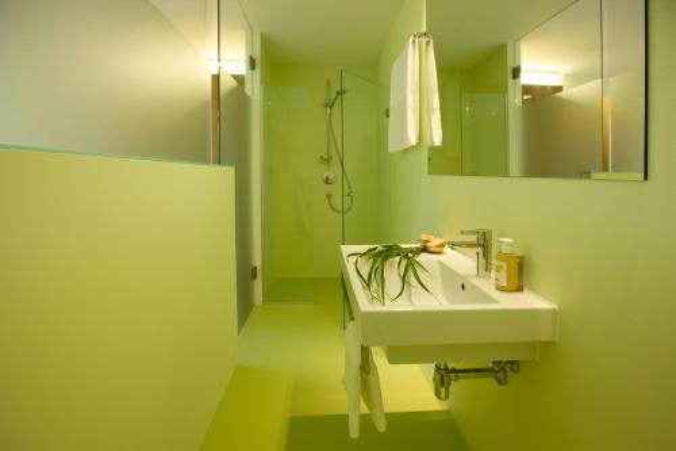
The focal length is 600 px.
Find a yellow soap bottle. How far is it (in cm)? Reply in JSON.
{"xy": [509, 267], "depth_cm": 158.7}
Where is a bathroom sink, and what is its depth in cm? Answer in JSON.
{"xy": [449, 313], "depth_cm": 145.7}
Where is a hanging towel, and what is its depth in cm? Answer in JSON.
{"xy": [404, 99], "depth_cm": 256.1}
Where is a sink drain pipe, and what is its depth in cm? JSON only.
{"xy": [459, 374], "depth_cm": 171.7}
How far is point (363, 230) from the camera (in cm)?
371.1
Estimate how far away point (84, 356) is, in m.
1.285
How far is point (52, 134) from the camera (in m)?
1.210
